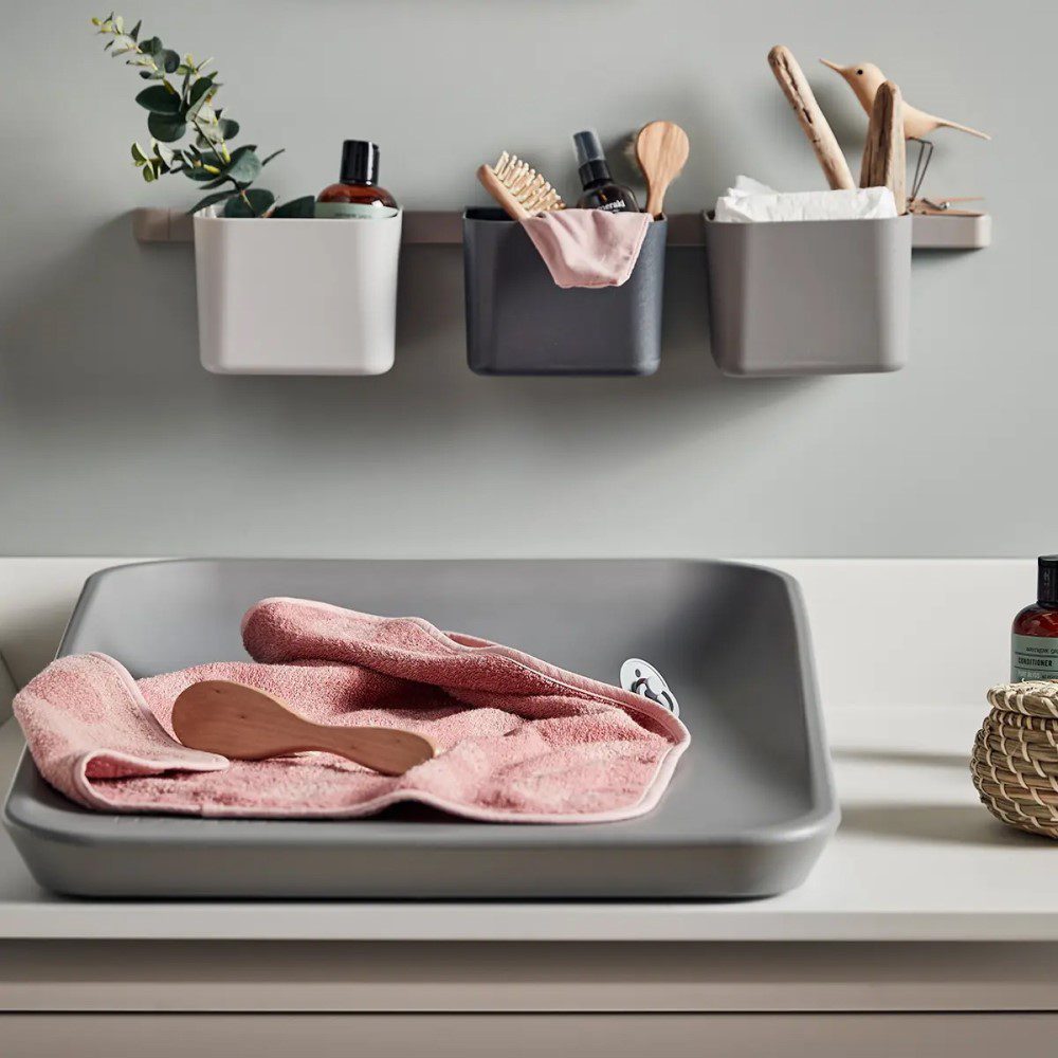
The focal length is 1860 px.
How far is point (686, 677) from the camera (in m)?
1.374
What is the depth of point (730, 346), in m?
1.343
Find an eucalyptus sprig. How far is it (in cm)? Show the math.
Pixel: (194, 122)
Edges: (105, 18), (261, 215)
Size in pixels = √((261 - 105)² + (215 - 18)²) = 251 px
True size ≈ 17.9 cm
Depth = focal length · true size / size in pixels = 1860 · 17.9 / 251 = 132.6 cm
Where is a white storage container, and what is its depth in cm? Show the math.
Pixel: (296, 294)
Edges: (199, 290), (396, 298)
Size in pixels = √((396 - 199)² + (298 - 290)²) = 197 px
True size ≈ 13.9 cm
Depth = focal length · true size / size in pixels = 1860 · 13.9 / 197 = 131.2 cm
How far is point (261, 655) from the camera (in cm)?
130.4
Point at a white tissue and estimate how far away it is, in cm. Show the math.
Pixel: (801, 204)
Edges: (716, 204), (894, 204)
Size in pixels = 894 - 716 = 178 px
True size ≈ 12.6 cm
Depth = focal length · true size / size in pixels = 1860 · 12.6 / 178 = 131.7 cm
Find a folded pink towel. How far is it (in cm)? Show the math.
Pixel: (359, 678)
Edges: (15, 710), (687, 736)
Size in pixels = √((687 - 15)² + (736 - 710)²) = 673 px
True size ≈ 42.7 cm
Depth = focal length · true size / size in pixels = 1860 · 42.7 / 673 = 118.0 cm
